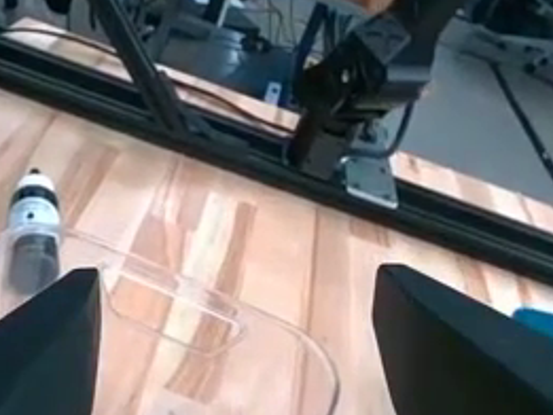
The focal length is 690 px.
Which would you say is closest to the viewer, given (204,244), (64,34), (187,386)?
(187,386)

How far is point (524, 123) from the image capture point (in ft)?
12.669

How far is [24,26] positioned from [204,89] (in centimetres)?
21.6

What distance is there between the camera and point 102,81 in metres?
0.664

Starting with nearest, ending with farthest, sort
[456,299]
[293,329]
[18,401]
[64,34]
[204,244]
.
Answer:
[18,401] < [456,299] < [293,329] < [204,244] < [64,34]

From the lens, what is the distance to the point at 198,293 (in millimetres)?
489

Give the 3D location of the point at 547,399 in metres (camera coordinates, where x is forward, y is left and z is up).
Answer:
(0.069, -0.025, -0.018)

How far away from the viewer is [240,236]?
1.862 ft

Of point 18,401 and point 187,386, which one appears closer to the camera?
point 18,401

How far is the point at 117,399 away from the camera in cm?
38.7

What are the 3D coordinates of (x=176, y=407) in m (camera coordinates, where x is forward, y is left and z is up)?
(0.398, 0.059, -0.116)

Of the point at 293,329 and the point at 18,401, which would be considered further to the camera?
the point at 293,329

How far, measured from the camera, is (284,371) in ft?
1.503

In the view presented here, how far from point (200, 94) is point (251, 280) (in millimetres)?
294

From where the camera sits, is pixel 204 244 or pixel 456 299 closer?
pixel 456 299

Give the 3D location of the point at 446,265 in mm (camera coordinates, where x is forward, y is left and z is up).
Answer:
(646, -150, -52)

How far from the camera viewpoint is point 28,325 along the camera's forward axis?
80 millimetres

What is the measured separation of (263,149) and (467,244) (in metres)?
0.212

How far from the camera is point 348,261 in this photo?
23.48 inches

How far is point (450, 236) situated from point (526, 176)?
2.755m

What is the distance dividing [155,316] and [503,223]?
16.12 inches

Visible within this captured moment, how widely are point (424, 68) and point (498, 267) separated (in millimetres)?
211

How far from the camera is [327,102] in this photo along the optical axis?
61.0 cm
